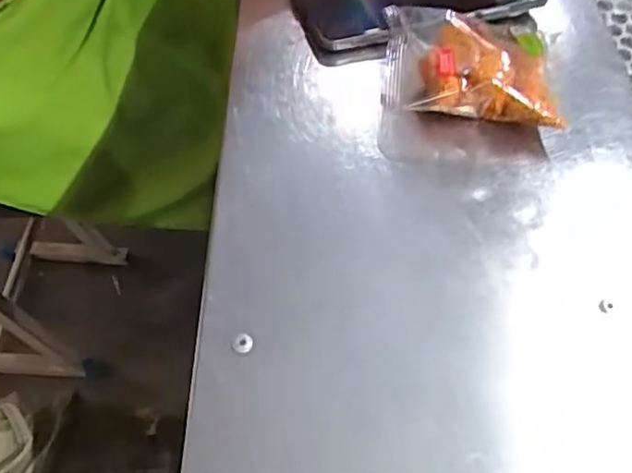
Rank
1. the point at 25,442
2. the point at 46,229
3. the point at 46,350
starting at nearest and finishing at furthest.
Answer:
the point at 25,442, the point at 46,350, the point at 46,229

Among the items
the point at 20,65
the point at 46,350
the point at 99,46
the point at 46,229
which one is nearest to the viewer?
the point at 20,65

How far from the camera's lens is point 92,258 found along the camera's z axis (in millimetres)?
1250

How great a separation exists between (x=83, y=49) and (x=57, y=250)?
0.750 m

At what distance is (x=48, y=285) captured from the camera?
4.077 feet

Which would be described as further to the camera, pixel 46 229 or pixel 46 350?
pixel 46 229

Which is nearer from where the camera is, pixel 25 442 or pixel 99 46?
pixel 25 442

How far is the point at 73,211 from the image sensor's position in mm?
626

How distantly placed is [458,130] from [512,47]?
0.177 ft

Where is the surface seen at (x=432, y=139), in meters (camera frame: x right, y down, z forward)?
(0.067, -0.055, 0.361)

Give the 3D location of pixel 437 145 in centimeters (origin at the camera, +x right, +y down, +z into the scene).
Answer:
(7.0, -5.2, 36.3)

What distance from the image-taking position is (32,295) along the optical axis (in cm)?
124.1

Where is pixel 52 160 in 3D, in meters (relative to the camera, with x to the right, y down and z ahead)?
(-0.249, -0.072, 0.588)

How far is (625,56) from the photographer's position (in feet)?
1.395

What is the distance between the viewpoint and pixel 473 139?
1.192 feet

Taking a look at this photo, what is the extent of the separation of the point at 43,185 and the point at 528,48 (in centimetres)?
45.4

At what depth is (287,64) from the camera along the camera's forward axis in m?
0.379

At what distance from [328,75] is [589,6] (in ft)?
0.674

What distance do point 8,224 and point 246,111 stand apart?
0.995 m

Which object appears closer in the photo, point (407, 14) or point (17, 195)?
point (407, 14)

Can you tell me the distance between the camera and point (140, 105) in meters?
0.635

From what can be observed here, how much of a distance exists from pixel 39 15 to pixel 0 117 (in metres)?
0.097

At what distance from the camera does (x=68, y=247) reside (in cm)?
123.2
